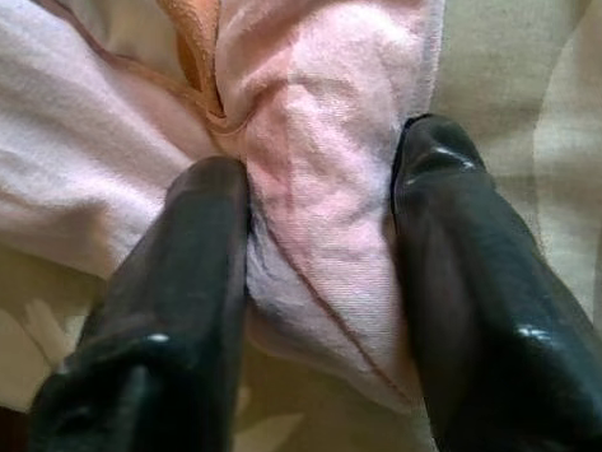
depth to the spot at <362, 74>: 8.1 centimetres
depth at the spot at <260, 209>: 8.4 centimetres
depth at the spot at <224, 52>: 8.9 centimetres
spatial distance the spot at <367, 166> to the spot at <79, 157>: 5.4 centimetres
measured depth of the spot at <367, 166>: 8.3 centimetres
